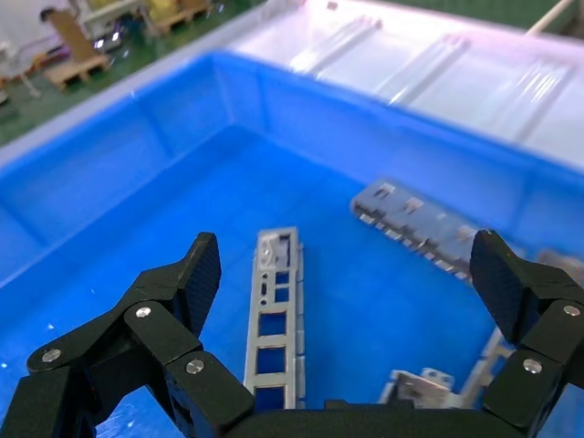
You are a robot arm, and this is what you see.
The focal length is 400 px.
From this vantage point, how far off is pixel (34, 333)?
0.260 meters
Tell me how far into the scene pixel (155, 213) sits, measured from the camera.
0.316 meters
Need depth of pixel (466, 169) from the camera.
0.241 meters
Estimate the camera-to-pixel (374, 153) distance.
0.289 meters
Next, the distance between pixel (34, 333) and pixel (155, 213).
0.110 meters
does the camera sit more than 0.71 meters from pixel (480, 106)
no
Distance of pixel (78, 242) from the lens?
0.306 meters
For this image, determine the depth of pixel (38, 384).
0.086 meters
